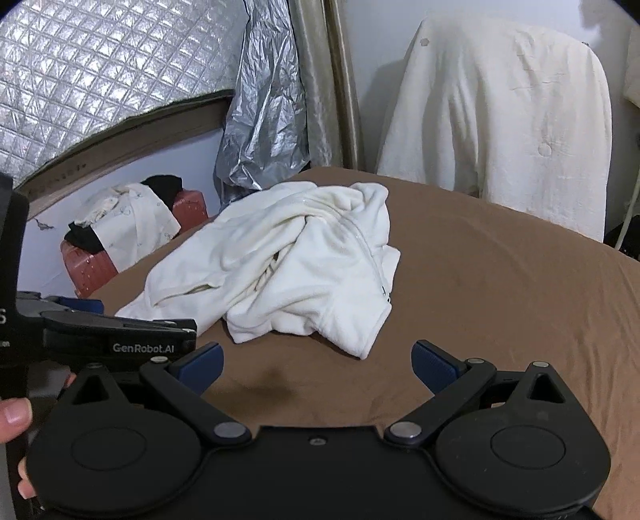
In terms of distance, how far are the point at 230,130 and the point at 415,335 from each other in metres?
1.049

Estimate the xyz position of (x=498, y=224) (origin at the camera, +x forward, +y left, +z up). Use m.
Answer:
(0.601, -0.422, 0.135)

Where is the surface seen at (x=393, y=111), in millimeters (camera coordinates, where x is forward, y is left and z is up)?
(974, -281, 645)

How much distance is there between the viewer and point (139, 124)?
77.8 centimetres

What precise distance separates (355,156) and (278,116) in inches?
18.10

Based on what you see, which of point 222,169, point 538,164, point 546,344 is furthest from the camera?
point 222,169

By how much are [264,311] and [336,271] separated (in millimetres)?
114

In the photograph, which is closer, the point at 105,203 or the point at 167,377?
the point at 167,377

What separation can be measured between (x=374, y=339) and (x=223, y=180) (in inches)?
35.82

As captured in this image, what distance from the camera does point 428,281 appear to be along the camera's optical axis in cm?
48.2

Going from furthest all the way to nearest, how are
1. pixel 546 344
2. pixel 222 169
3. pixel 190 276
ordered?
pixel 222 169 → pixel 190 276 → pixel 546 344

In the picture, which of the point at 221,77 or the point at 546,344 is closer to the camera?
the point at 546,344

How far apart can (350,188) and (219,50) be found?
2.503 ft

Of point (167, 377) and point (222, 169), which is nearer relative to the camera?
point (167, 377)

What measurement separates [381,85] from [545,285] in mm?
1268

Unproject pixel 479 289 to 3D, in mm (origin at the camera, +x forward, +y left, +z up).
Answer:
(456, -273, -13)

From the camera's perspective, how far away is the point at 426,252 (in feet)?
1.784

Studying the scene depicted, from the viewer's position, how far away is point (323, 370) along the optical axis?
37.8 cm

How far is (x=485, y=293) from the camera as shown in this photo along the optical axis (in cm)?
44.6

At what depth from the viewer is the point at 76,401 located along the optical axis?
0.198 ft

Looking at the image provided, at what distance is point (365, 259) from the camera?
43.6 cm

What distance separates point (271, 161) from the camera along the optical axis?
1178mm

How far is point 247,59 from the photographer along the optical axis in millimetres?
953
